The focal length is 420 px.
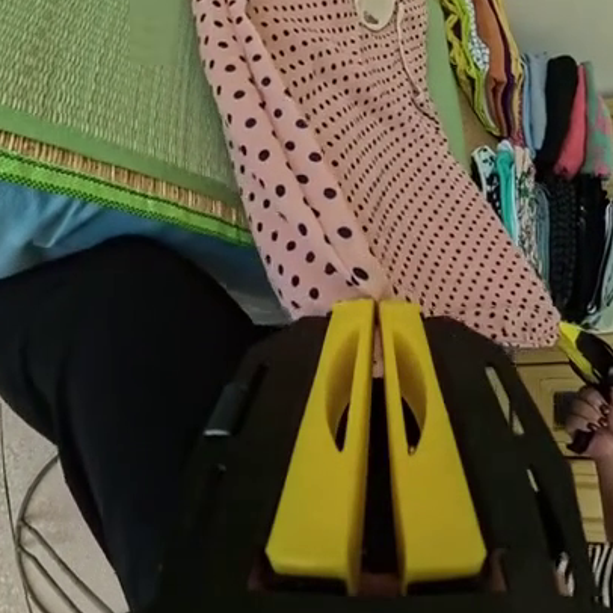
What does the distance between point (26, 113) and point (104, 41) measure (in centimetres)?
9.1

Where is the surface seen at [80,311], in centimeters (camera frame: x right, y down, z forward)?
(-15.9, 0.3, 28.1)

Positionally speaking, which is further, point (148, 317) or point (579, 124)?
point (579, 124)

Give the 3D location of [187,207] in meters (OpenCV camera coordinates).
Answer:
(-0.090, -0.073, 0.311)

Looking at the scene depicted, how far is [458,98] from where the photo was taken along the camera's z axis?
881 mm

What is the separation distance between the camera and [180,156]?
0.310 m

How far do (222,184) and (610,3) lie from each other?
1489 millimetres

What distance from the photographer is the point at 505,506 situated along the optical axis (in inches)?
2.51

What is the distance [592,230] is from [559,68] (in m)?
0.561

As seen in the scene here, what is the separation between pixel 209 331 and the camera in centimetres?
29.8

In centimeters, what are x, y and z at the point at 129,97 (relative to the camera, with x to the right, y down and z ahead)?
(-13.3, -15.0, 27.8)

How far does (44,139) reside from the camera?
0.745 feet

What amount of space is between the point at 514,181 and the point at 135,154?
33.12 inches

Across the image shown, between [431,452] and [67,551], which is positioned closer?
[431,452]

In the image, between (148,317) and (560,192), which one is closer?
(148,317)

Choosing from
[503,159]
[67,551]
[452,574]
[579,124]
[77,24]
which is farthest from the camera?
[579,124]

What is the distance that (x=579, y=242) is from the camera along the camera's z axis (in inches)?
41.42

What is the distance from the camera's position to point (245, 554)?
0.063 m

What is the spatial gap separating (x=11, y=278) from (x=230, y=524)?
0.359 metres

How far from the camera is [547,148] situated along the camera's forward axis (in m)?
1.155

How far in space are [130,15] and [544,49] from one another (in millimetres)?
1533

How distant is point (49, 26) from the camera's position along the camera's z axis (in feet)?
0.746

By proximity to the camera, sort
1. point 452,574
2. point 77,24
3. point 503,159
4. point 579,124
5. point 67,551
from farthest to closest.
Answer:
point 579,124 → point 503,159 → point 67,551 → point 77,24 → point 452,574
